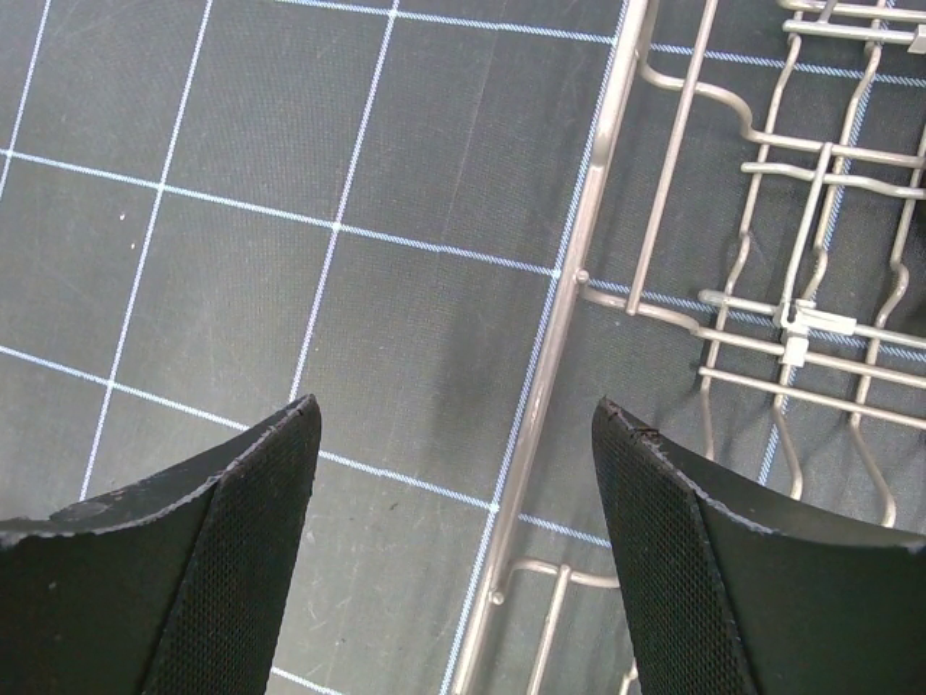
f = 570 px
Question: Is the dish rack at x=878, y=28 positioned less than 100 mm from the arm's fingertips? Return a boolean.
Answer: False

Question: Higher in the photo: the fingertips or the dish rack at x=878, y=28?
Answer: The dish rack at x=878, y=28

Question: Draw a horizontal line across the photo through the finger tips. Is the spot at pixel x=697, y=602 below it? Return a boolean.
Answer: True

